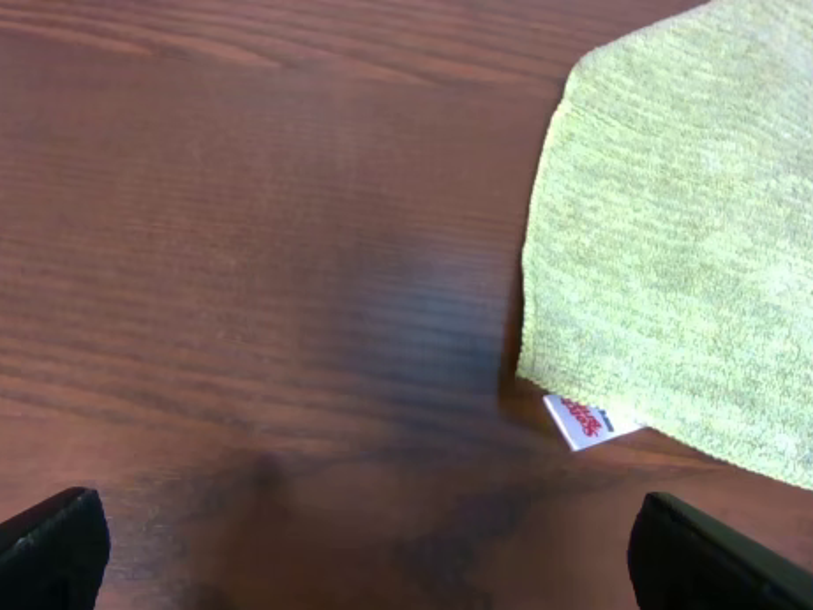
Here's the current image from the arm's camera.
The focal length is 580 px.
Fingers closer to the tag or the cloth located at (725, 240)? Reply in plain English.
My pick is the tag.

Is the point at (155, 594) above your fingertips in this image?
No.

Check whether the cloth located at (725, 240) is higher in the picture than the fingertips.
Yes.

